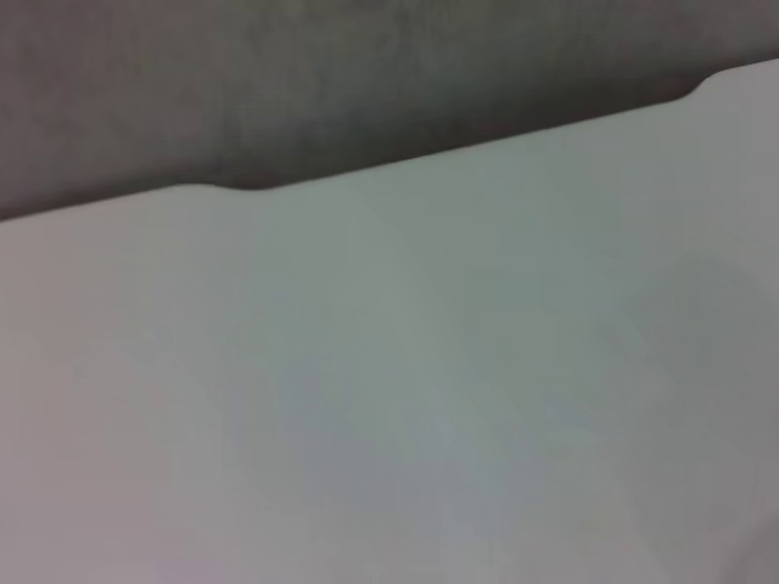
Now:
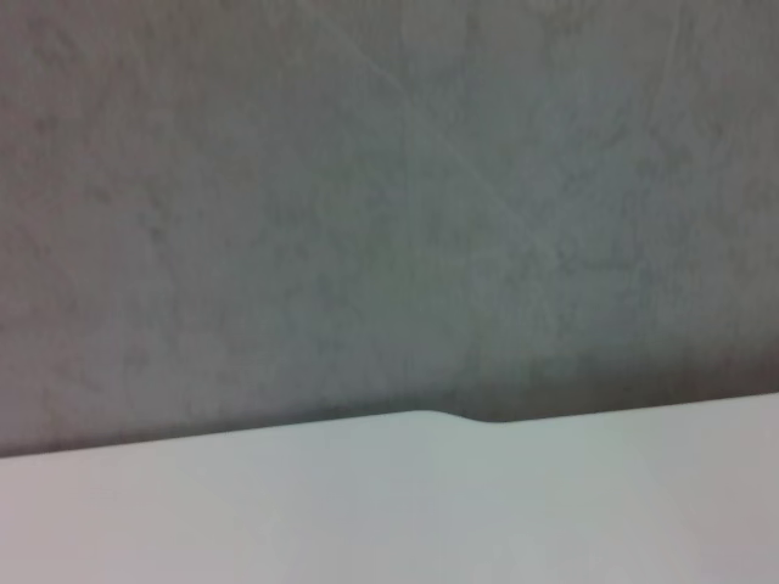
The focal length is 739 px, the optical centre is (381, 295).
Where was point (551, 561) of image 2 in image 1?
[305, 326]
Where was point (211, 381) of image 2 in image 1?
out of view
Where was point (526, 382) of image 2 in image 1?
[294, 148]
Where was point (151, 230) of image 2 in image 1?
out of view
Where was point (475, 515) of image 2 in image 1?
[234, 291]
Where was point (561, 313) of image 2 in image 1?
[316, 67]
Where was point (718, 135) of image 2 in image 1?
out of view
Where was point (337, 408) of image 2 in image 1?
[91, 196]
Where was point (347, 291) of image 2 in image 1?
[59, 62]
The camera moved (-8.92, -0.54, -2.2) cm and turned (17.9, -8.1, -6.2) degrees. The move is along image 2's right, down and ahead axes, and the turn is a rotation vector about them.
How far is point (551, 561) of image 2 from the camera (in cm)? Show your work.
Match in image 1: (305, 326)
Lens distortion: small
With the camera's turn undone = (305, 326) rotated by (-17.9, 8.1, 6.2) degrees = (393, 564)
Shift in x = 393 - 551 = -158 px
Pixels from centre = 393 - 381 = 12 px
Depth = (focal length × move right - pixels from centre × move ahead) / shift = (739 × (-8.92) - 12 × (-2.2)) / (-158) = (-6591.88 - (-26.4)) / (-158) = -6565.48 / (-158) = 41.6 cm
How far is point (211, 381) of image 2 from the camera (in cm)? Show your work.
Match in image 1: out of view, so can't triangulate
Depth ≈ 52.6 cm
